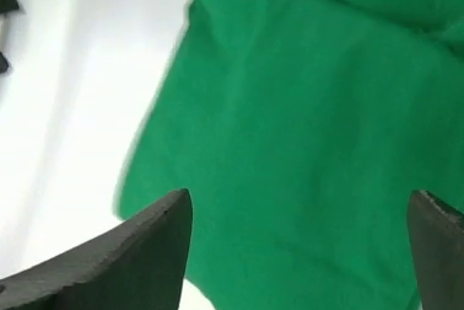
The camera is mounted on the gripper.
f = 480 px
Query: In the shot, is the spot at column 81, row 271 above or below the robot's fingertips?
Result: The spot at column 81, row 271 appears below the robot's fingertips in the shot.
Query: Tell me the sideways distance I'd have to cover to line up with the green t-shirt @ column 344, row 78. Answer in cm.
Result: That's 2.5 centimeters right.
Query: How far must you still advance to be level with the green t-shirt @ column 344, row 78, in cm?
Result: The green t-shirt @ column 344, row 78 is 11.4 centimeters ahead.
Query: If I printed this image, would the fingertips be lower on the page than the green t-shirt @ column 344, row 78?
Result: Yes.
